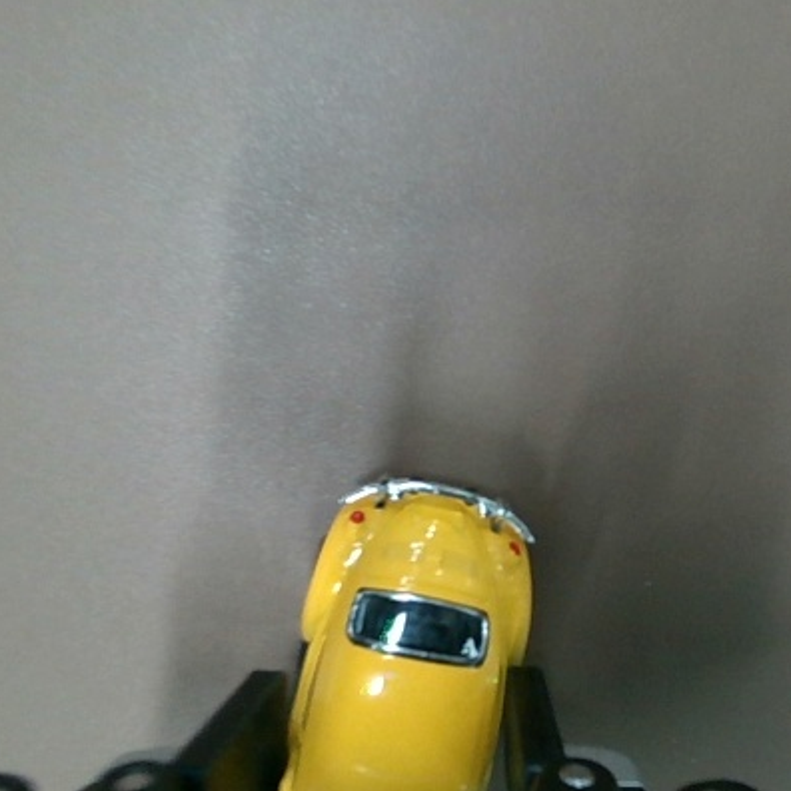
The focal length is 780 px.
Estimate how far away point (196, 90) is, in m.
0.15
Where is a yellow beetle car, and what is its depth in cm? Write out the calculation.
Position in the image: (420, 596)
Edges: (299, 675), (501, 717)
Size in the image = √((501 − 299)² + (717 − 675)²) = 206 px
True size ≈ 3.9 cm
Distance = focal length × true size / size in the image = 780 × 3.9 / 206 = 14.8 cm
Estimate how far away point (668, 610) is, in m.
0.17
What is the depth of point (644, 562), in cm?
17.1
